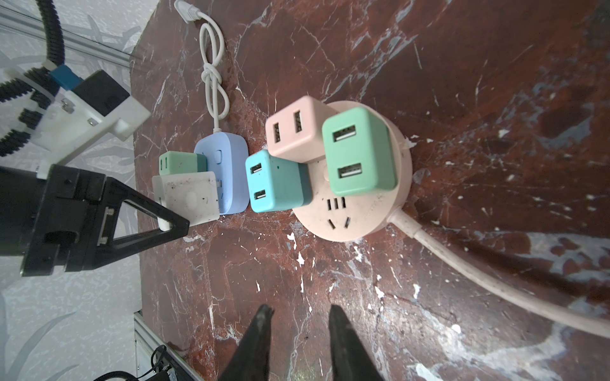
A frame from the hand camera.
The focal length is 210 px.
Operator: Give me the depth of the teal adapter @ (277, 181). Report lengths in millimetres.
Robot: Maybe 150 mm.
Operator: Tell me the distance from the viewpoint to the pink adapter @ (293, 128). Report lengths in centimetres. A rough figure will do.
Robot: The depth is 13 cm.
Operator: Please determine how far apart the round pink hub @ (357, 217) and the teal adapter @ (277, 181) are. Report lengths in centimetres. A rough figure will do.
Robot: About 6 cm, straight-line.
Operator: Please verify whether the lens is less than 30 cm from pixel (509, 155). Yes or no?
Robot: yes
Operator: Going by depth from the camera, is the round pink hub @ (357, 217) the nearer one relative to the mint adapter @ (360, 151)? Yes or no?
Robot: no
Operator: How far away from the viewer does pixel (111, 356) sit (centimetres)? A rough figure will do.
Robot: Somewhere near 61 cm.
